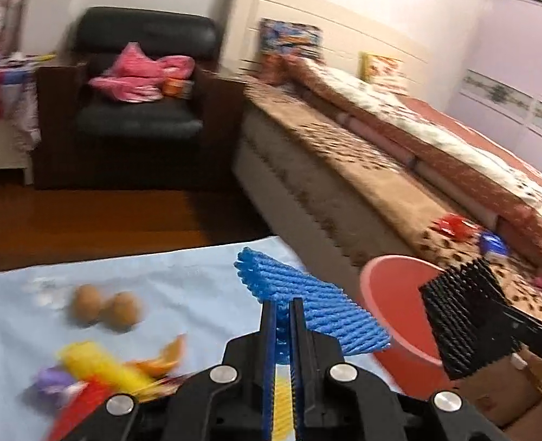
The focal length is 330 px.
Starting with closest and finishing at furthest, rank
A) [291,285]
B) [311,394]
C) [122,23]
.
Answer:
[311,394] → [291,285] → [122,23]

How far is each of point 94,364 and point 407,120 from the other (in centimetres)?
109.0

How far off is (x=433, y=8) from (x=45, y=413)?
124.27 inches

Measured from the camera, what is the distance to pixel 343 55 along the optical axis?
2055 mm

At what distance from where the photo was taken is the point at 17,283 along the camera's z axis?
0.938 feet

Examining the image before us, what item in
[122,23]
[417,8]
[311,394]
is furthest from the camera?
[417,8]

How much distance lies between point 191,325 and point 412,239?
0.518 m

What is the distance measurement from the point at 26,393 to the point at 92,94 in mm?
1463

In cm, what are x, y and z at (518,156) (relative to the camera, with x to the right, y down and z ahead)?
(211.2, -56.2, 225.7)

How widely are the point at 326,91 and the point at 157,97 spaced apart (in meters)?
0.765

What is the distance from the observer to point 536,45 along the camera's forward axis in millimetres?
1907

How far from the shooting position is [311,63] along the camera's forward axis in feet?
5.033

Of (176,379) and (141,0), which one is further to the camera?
(141,0)

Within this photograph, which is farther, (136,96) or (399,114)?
(136,96)

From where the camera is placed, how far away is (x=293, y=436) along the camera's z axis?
0.840ft

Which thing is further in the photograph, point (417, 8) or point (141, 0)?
point (417, 8)

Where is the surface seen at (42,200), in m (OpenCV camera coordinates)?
(-0.980, -0.089, 1.189)

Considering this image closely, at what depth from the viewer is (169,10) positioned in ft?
5.275

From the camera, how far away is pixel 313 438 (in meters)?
0.067

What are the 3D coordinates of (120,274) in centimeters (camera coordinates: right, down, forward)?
(-17.3, 6.1, 35.3)

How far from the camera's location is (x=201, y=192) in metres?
1.557

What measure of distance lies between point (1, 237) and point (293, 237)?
1103 millimetres

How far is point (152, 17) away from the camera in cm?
149.1
